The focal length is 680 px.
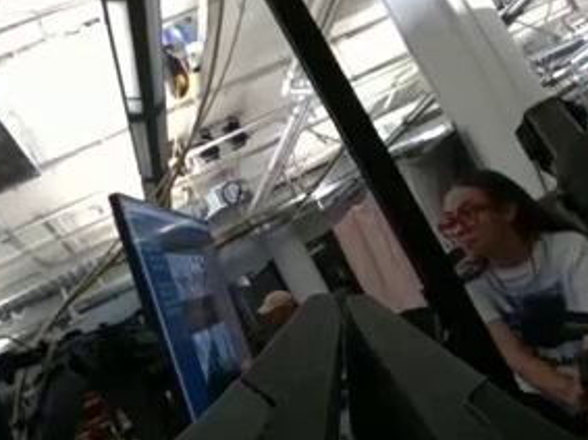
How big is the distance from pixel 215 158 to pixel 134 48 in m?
2.569

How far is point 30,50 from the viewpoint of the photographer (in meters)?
3.116

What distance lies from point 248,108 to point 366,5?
115.7cm

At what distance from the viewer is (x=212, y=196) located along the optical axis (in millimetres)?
5071

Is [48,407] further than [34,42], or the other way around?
[34,42]

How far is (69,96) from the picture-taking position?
11.780 feet

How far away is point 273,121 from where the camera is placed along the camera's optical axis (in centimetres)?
510.5

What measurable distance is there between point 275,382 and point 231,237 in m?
4.890

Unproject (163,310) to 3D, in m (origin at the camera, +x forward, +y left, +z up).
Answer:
(1.096, 0.214, -0.147)

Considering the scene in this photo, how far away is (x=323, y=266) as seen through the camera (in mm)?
4919

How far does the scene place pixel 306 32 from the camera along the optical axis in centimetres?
75.8

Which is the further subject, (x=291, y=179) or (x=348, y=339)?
(x=291, y=179)

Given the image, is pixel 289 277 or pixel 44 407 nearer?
pixel 44 407

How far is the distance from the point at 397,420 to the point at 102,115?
13.326 feet

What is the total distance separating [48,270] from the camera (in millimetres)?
5020

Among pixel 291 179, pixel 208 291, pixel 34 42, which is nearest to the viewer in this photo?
pixel 208 291

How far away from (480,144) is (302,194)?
71.62 inches

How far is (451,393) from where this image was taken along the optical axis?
7.2 centimetres

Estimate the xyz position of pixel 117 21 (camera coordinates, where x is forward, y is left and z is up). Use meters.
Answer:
(2.342, 0.624, 0.700)

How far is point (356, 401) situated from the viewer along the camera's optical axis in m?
0.091

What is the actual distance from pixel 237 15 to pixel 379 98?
144.9 cm

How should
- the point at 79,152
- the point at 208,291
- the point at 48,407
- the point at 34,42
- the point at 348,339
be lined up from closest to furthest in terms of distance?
the point at 348,339, the point at 48,407, the point at 208,291, the point at 34,42, the point at 79,152

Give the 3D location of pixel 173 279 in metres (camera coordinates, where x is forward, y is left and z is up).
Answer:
(1.200, 0.216, -0.105)
